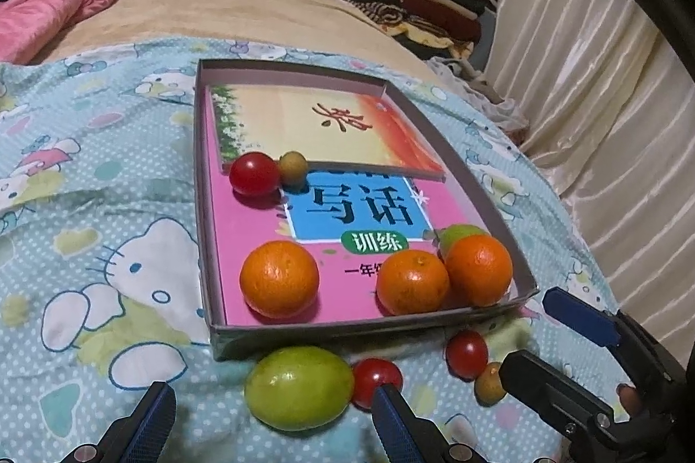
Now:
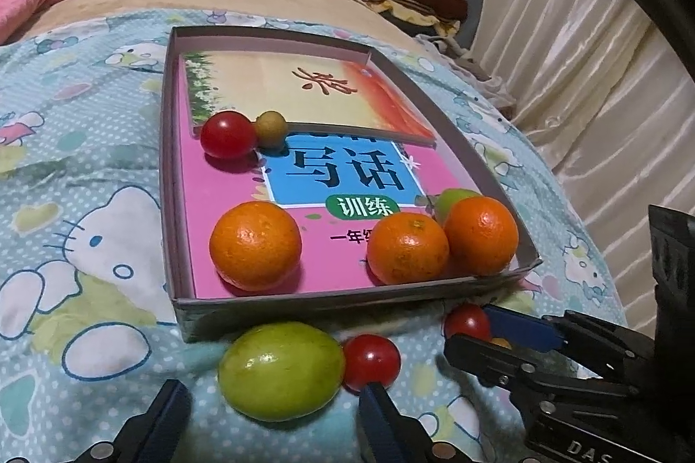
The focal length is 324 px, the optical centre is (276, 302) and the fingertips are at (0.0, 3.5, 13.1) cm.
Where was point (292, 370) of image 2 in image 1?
[309, 387]
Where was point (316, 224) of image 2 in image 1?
[332, 258]
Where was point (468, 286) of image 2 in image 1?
[467, 315]
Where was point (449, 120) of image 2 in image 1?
[458, 155]
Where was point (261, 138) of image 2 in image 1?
[284, 177]
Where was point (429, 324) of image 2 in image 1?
[430, 349]
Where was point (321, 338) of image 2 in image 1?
[333, 360]
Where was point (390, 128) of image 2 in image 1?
[401, 164]
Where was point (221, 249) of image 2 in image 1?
[250, 282]
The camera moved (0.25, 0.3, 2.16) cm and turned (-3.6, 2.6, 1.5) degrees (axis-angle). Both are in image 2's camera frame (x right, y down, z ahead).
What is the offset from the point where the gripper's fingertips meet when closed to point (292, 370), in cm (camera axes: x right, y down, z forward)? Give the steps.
Same point in image 1: (309, 387)
Lens distortion: small
Without the rotation = (309, 387) rotated by (3.6, -2.6, -1.5) degrees = (296, 365)
Parallax in y = 365 − 370 = -5 px, too small to triangulate
Depth ≈ 11.1 cm
Right of the camera = (x − centre x) × depth ÷ focal length = (292 − 276) × 11.1 ÷ 324 = 0.5 cm
Down from the camera = (y − centre y) × depth ÷ focal length = (370 − 302) × 11.1 ÷ 324 = 2.3 cm
Offset = (right, down, depth) − fingertips = (0.5, 2.3, 11.1) − (0.0, 3.5, 13.1) = (0.5, -1.2, -2.0) cm
Between the fingers? maybe
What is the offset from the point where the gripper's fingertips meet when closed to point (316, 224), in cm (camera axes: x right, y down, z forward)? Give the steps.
Same point in image 1: (332, 258)
Lens distortion: too large to triangulate
Depth ≈ 16.9 cm
Right of the camera ≈ 2.2 cm
Down from the camera ≈ -4.2 cm
Offset = (right, down, depth) − fingertips = (2.2, -4.2, 16.9) − (0.0, 3.5, 13.1) = (2.2, -7.7, 3.8) cm
Between the fingers? no
